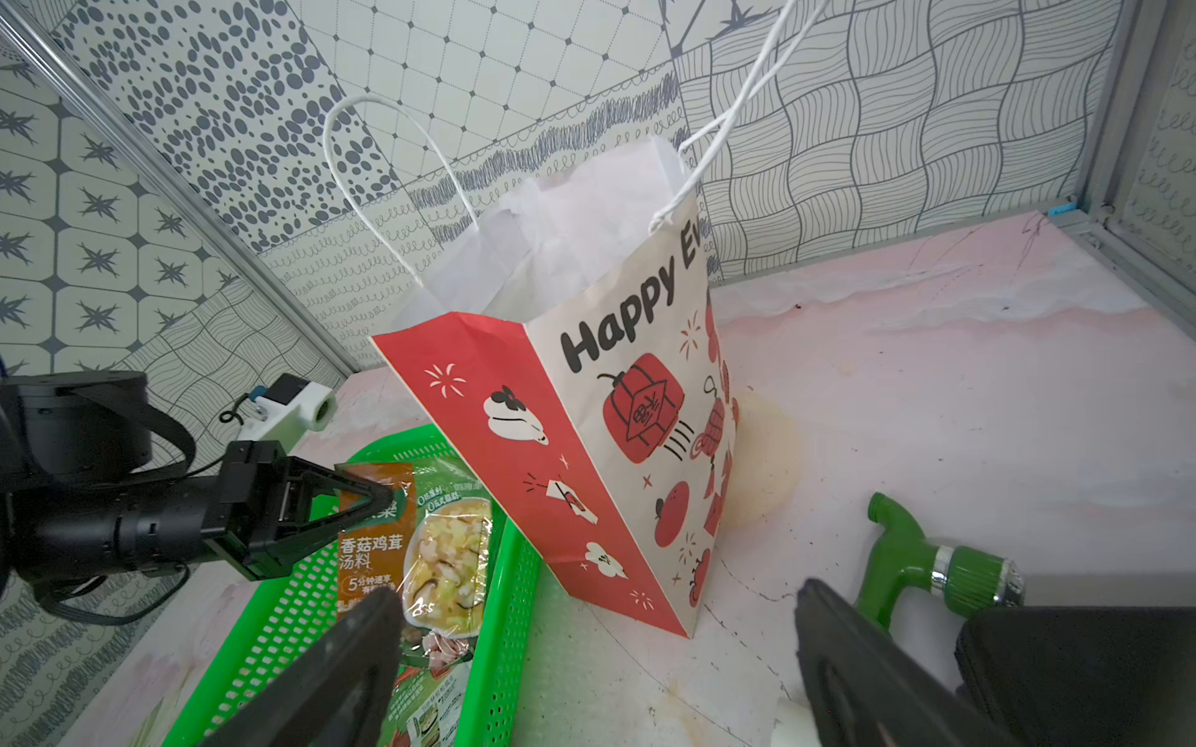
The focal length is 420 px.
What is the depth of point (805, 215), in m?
0.539
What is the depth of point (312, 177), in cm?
64.7
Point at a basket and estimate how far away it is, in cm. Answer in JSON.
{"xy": [288, 615], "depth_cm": 37.8}
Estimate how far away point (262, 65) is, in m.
0.554
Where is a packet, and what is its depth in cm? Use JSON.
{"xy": [417, 548], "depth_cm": 33.1}
